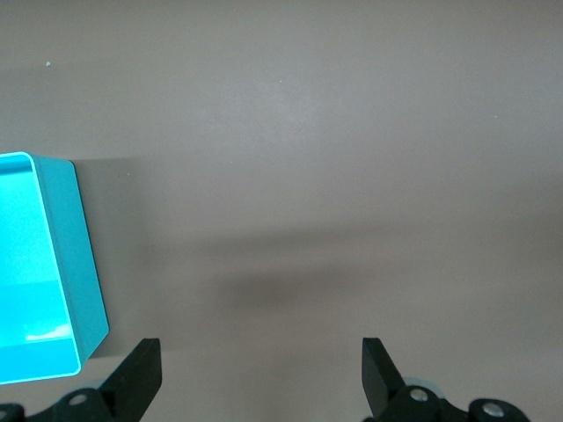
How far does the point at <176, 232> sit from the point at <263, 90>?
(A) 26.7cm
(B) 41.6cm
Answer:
A
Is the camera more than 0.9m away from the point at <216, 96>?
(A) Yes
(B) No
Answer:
B
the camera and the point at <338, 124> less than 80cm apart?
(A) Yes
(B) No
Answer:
A
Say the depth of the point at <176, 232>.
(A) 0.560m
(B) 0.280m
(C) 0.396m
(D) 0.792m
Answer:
A
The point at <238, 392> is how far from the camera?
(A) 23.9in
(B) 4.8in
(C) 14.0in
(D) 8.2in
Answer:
A
